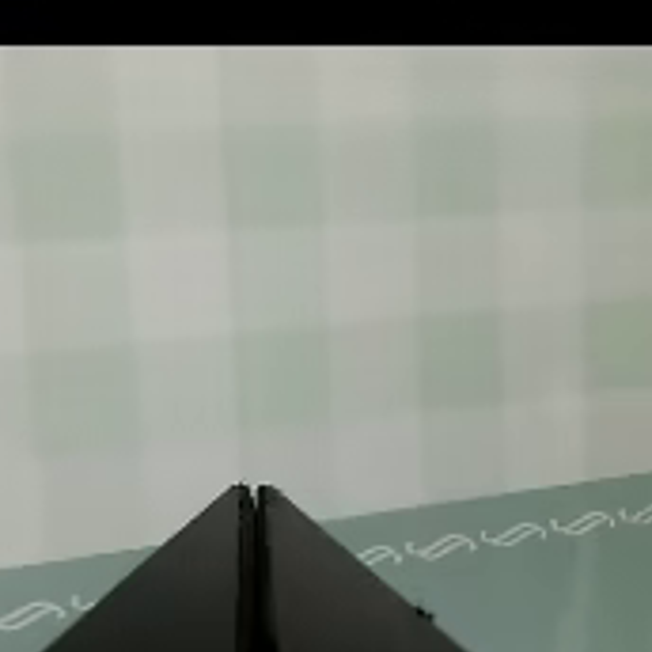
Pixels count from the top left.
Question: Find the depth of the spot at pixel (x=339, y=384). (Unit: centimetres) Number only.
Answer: 36.7

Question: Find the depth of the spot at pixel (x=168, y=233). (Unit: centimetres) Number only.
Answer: 34.1

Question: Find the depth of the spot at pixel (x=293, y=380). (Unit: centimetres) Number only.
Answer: 36.1

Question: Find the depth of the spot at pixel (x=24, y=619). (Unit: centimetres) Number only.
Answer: 33.0

